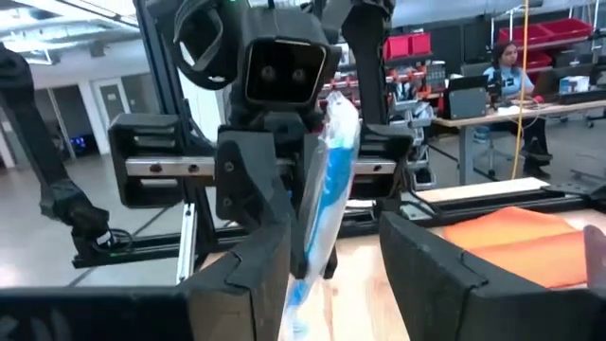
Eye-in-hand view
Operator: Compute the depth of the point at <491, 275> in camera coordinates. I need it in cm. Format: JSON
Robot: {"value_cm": 6.2}
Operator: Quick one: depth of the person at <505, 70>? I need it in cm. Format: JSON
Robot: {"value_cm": 259.5}
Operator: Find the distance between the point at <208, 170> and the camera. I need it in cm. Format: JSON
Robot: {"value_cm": 18.6}
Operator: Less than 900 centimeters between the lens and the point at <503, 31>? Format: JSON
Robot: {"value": true}
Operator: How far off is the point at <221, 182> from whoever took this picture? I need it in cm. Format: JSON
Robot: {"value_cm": 17.4}
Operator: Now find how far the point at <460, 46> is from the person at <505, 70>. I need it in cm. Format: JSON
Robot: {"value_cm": 224.5}
